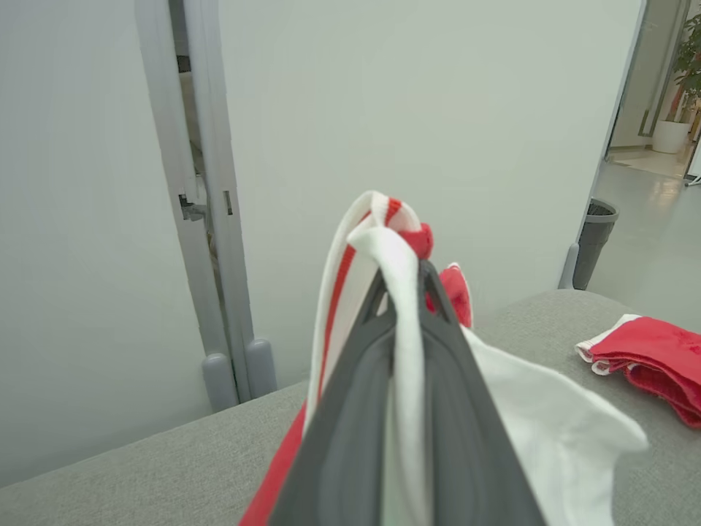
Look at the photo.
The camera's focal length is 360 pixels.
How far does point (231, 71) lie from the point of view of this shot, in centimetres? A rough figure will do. Close to 45 cm.
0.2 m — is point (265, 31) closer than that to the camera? No
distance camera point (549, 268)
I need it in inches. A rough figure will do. The depth is 40 in.
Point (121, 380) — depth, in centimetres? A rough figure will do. The depth is 56 cm.
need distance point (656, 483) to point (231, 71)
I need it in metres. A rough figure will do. About 0.61 m, straight-line.
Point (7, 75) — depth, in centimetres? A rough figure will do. Estimated at 37 cm.
